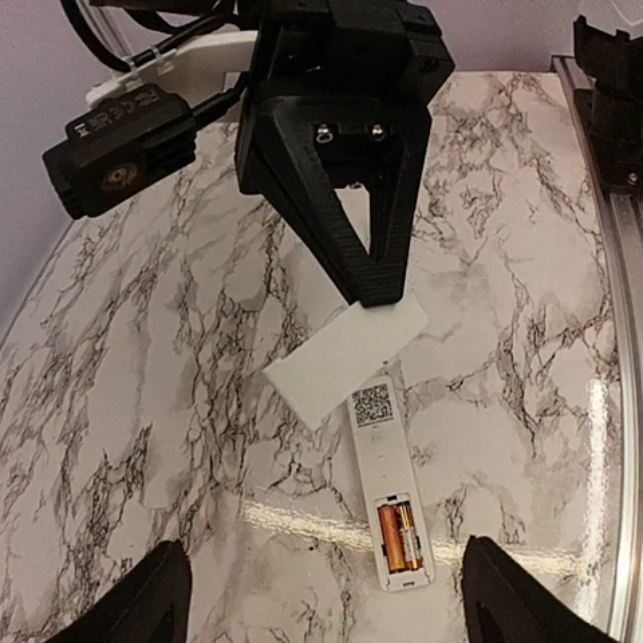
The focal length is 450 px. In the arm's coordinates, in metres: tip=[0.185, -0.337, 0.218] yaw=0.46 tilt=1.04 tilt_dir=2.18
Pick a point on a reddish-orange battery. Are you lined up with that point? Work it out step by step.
Reddish-orange battery: pixel (387, 515)
Spot straight below the gripper: (406, 587)
Gap right in the picture ≈ -0.008 m
Gap up in the picture ≈ 0.049 m
Picture right, in the arm's axes = (cos(yaw), sin(yaw)) = (cos(0.46), sin(0.46)) = (0.896, 0.444)
Picture up, in the arm's axes = (-sin(yaw), cos(yaw)) = (-0.444, 0.896)
Move = gap right · picture right + gap up · picture up = -0.008 · (0.896, 0.444) + 0.049 · (-0.444, 0.896) = (-0.029, 0.040) m
Target = tip + move = (0.185, -0.337) + (-0.029, 0.040) = (0.156, -0.297) m
Distance to move = √((-0.029)² + 0.040²) = 0.049 m
Lined up (within 0.02 m)? 0.049 ≥ 0.02, so no
